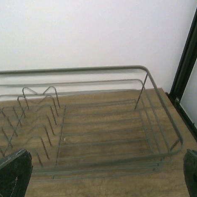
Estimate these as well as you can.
[request] Does the dish rack seen at (76, 70) lie closer than 50 cm to the tips of the claw?
a: No b: Yes
[reply] b
